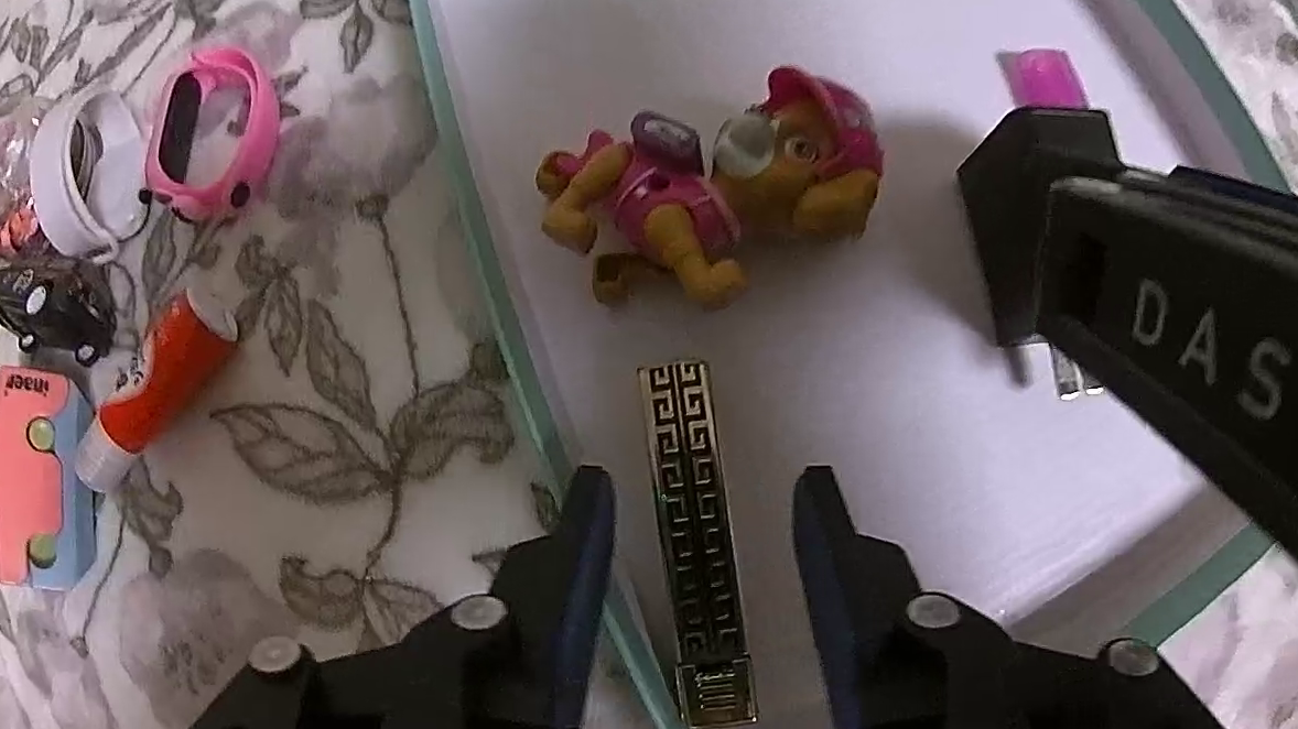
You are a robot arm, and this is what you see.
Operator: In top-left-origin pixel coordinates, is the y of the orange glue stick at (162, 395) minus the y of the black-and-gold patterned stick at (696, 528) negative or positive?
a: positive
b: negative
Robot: b
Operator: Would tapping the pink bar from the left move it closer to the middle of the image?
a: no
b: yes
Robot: a
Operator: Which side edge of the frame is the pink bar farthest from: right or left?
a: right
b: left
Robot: b
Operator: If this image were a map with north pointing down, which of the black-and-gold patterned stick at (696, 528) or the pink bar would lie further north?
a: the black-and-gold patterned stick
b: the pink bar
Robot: a
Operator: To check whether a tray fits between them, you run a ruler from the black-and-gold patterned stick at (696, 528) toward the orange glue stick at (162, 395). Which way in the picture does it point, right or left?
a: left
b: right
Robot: a
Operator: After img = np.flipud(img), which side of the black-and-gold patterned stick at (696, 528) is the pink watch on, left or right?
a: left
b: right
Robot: a
